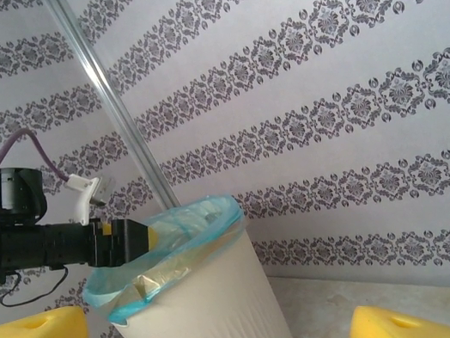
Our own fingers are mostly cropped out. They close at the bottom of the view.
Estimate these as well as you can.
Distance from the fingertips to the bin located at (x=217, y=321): 37.3 cm.
